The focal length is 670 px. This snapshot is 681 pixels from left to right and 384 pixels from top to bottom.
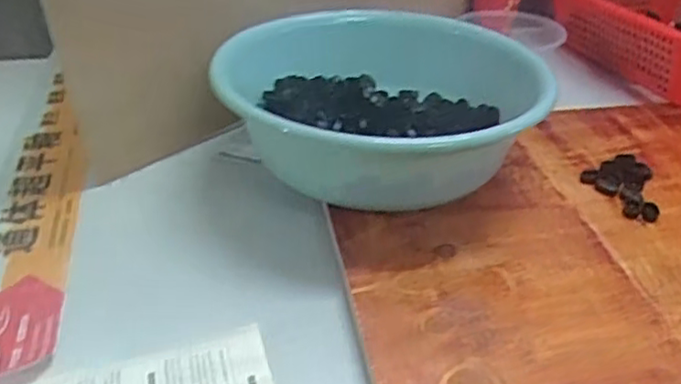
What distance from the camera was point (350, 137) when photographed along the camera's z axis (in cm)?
48.0

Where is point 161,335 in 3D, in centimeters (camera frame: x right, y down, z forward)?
(-15.8, 12.7, 59.8)

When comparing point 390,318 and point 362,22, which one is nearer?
point 390,318

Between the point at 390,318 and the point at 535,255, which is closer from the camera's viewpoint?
the point at 390,318

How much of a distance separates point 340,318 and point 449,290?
85 millimetres

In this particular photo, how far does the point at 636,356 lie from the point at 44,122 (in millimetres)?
635

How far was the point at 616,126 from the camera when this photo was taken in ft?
2.416

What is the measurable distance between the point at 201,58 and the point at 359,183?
334 millimetres

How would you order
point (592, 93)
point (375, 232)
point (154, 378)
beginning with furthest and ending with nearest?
point (592, 93), point (375, 232), point (154, 378)

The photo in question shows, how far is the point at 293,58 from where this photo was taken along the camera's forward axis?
698 millimetres

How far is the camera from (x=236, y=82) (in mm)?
622

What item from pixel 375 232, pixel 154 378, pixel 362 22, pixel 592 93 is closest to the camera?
pixel 154 378

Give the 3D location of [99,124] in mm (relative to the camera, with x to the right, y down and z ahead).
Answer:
(-228, -64, 648)

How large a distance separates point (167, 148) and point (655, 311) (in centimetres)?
48.6

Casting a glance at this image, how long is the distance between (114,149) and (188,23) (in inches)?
5.73

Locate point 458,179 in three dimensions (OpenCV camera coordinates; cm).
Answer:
(9.6, -1.0, 54.3)

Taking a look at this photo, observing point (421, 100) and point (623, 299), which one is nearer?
point (623, 299)

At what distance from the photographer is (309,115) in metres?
0.680

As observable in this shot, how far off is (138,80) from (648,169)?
1.570ft

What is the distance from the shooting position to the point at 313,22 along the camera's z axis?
2.326 ft

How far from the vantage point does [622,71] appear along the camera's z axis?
34.40 inches

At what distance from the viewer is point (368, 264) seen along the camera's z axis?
1.703 feet

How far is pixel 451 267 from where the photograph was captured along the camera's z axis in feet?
1.706
